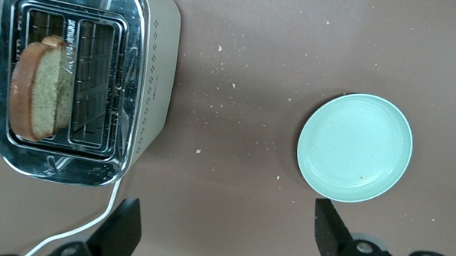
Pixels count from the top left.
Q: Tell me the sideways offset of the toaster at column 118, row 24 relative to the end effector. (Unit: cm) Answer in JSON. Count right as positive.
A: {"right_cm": -12.3}
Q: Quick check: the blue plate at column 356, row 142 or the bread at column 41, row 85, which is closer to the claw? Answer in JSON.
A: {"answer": "bread"}
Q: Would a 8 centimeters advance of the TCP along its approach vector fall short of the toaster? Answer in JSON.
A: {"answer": true}
